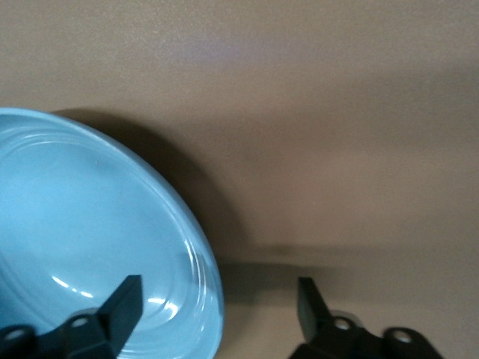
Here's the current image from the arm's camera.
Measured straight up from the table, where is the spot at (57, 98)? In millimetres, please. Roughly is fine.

Its height is 0 mm.

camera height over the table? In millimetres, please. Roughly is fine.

The camera is at 138 mm.

